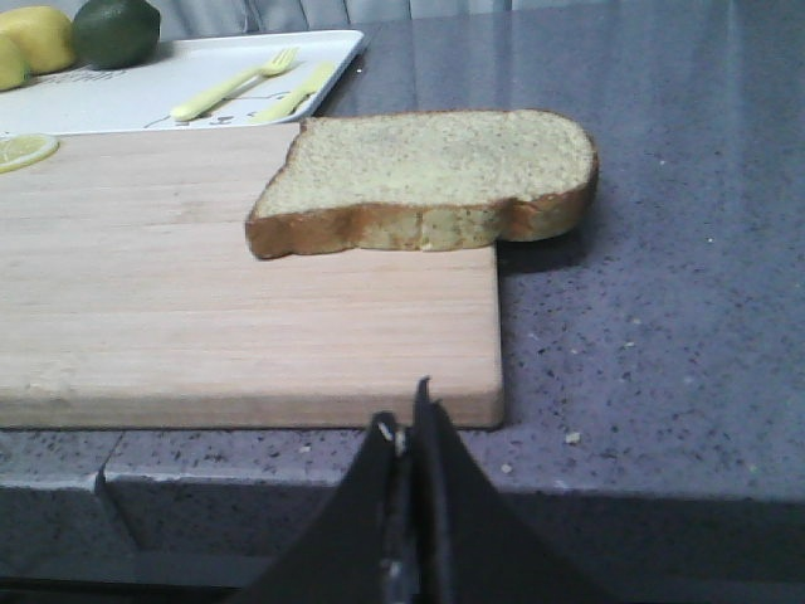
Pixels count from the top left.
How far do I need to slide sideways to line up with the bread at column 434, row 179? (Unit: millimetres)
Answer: 11 millimetres right.
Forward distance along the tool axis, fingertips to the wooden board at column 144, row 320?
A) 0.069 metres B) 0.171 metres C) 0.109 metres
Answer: C
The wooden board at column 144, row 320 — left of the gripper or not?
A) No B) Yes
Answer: B
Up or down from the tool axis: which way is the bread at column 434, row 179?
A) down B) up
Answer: B
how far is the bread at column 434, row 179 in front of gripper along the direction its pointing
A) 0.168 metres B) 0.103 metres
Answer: A
